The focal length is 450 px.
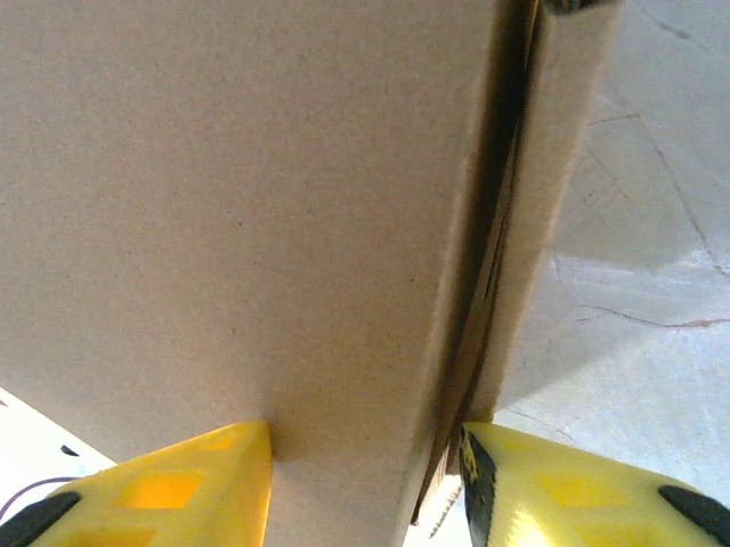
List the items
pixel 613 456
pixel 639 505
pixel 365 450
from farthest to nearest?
1. pixel 613 456
2. pixel 365 450
3. pixel 639 505

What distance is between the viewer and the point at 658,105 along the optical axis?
79 millimetres

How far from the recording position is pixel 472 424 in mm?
86

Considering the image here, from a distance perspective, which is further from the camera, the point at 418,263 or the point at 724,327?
the point at 724,327

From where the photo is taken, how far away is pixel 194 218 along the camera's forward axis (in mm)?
78

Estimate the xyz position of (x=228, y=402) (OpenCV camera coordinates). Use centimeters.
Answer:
(-2.9, 2.8, 9.8)

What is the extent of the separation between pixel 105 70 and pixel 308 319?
0.053m

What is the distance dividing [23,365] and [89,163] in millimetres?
102

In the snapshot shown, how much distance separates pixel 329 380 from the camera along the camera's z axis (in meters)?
0.080

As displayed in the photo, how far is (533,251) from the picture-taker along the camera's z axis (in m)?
0.071

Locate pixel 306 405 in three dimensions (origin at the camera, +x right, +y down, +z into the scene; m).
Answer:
(-0.010, 0.025, 0.086)

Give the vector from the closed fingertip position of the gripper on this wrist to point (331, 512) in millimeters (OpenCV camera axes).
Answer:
(-8, 17, 6)

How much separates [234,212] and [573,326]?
89 millimetres

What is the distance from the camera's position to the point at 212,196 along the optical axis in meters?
0.074

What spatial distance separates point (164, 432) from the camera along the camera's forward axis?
12.2cm

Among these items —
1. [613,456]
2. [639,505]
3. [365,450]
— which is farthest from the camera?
[613,456]

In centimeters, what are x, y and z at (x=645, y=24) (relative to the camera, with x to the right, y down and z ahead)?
(4.7, -4.2, 7.4)

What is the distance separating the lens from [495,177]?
0.067m

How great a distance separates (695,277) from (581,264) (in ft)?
0.071

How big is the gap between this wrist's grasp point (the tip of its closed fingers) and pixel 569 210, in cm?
6.7

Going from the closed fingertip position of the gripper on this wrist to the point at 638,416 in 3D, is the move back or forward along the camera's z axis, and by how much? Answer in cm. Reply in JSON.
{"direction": "forward", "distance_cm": 2.8}

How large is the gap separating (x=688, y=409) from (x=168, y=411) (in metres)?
0.132

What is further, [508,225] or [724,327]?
[724,327]

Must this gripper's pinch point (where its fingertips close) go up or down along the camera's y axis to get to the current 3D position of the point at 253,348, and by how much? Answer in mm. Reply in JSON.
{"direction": "up", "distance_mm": 21}

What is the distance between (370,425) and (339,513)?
3.1cm

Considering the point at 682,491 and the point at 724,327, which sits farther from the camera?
the point at 724,327

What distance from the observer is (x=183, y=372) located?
102 millimetres
